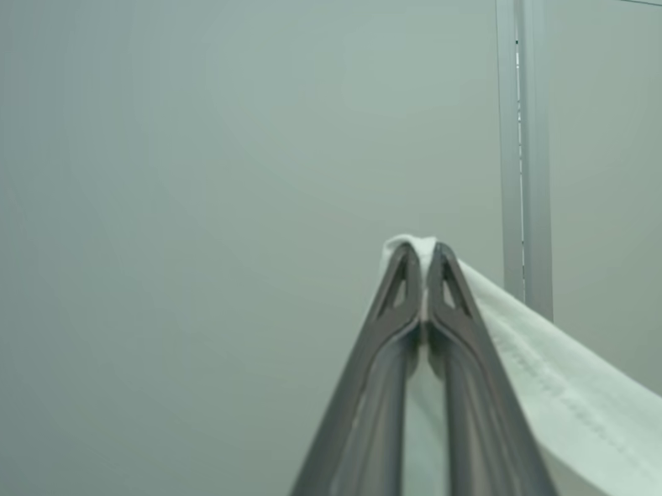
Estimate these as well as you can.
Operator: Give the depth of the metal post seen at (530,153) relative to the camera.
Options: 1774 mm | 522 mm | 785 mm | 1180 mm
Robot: 522 mm
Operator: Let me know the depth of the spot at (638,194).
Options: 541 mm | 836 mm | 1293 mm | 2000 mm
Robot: 541 mm
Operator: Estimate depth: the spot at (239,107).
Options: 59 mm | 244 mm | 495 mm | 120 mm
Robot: 495 mm
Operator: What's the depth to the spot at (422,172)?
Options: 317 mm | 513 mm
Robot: 513 mm
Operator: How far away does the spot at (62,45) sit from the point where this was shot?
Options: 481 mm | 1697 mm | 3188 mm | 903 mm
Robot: 481 mm
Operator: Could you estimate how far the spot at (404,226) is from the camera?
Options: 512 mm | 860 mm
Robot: 512 mm
